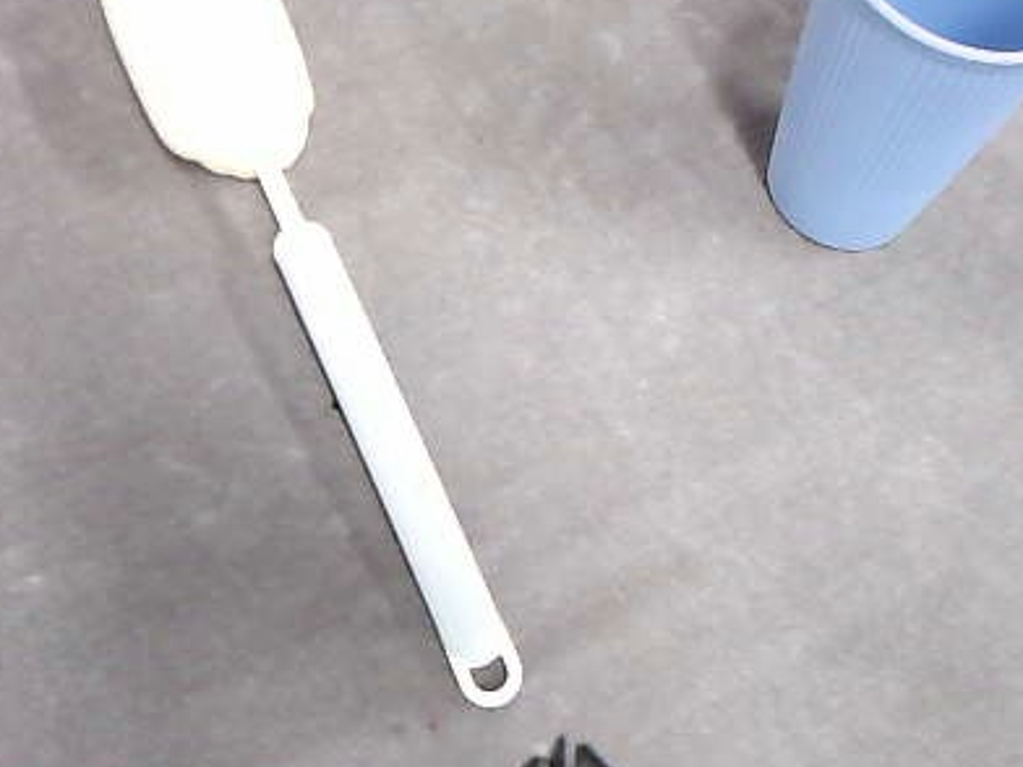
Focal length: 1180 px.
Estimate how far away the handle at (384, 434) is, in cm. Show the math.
Actual span ≈ 16.8 cm
Opposite edges: (290, 220), (502, 703)
Span in pixels = √((502 - 290)² + (703 - 220)²) = 527 px
Distance from the camera = focal length · actual span / span in pixels = 1180 · 16.8 / 527 = 37.6 cm
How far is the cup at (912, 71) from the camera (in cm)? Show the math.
Actual span ≈ 6.9 cm
Opposite edges: (800, 41), (1021, 100)
Span in pixels = √((1021 - 800)² + (100 - 41)²) = 229 px
Distance from the camera = focal length · actual span / span in pixels = 1180 · 6.9 / 229 = 35.6 cm
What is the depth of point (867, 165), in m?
0.386
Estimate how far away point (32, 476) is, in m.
0.357
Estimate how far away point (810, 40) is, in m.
0.369
